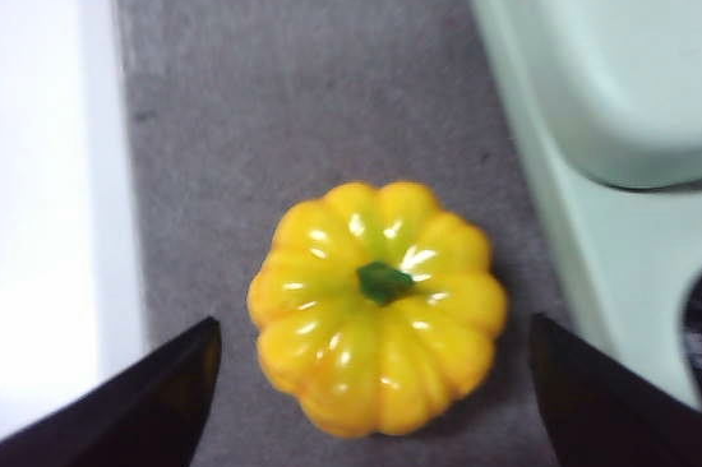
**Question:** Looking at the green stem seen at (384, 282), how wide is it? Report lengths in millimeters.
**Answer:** 10 millimeters.

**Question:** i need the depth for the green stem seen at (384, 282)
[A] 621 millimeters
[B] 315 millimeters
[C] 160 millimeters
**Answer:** [C] 160 millimeters

